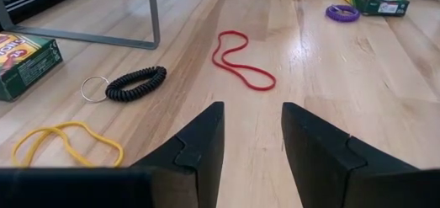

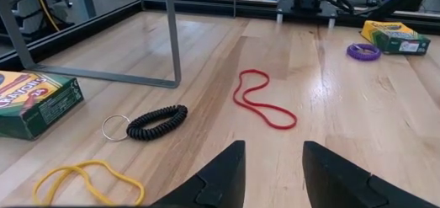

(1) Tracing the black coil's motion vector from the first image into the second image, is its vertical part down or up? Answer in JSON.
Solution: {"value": "down"}
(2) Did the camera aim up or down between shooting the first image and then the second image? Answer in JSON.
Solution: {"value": "up"}
